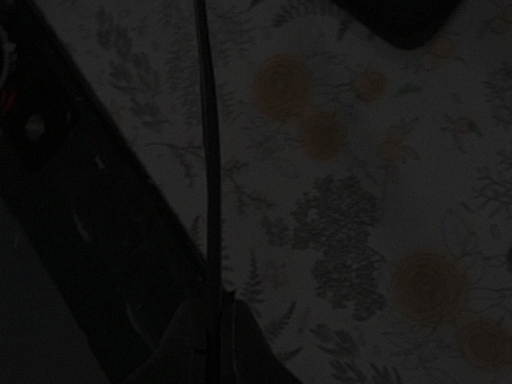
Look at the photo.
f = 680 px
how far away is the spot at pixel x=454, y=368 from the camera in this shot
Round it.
about 14 inches

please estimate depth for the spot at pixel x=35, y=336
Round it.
about 21 inches

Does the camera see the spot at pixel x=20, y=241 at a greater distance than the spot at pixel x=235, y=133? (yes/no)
yes

